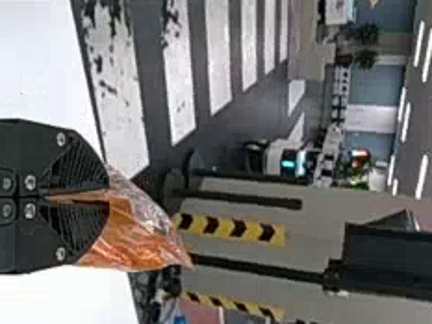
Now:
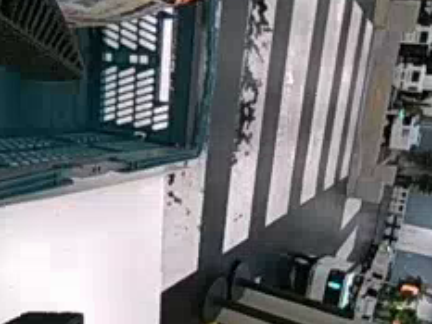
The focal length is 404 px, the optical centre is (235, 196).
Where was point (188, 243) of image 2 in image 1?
[133, 137]
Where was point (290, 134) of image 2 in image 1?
[220, 13]
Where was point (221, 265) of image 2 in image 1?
[173, 157]
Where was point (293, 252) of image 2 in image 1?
[244, 140]
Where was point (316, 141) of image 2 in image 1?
[249, 20]
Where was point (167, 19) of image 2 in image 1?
out of view
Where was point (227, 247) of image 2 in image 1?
[175, 138]
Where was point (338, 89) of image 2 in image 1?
out of view
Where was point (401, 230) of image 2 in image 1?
[347, 111]
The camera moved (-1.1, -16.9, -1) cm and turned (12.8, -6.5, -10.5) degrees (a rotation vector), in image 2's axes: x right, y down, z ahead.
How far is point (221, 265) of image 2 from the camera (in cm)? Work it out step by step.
In image 1: (173, 157)
Lens distortion: small
Without the rotation = (173, 157) rotated by (-12.8, 6.5, 10.5) degrees = (219, 241)
Disparity in y = 241 − 265 = -24 px
Pixels from centre = 241 − 196 = 45 px
Depth = (focal length × move down − pixels from centre × move ahead) ÷ disparity = (404 × (-16.9) − 45 × (-1)) ÷ (-24) = (-6827.6 − (-45)) ÷ (-24) = -6782.6 ÷ (-24) = 282.6 cm
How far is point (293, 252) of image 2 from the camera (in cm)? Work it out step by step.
In image 1: (244, 140)
Lens distortion: small
Without the rotation = (244, 140) rotated by (-12.8, 6.5, 10.5) degrees = (292, 237)
Disparity in y = 237 − 252 = -15 px
Pixels from centre = 237 − 196 = 41 px
Depth = (focal length × move down − pixels from centre × move ahead) ÷ disparity = (404 × (-16.9) − 41 × (-1)) ÷ (-15) = (-6827.6 − (-41)) ÷ (-15) = -6786.6 ÷ (-15) = 452.4 cm
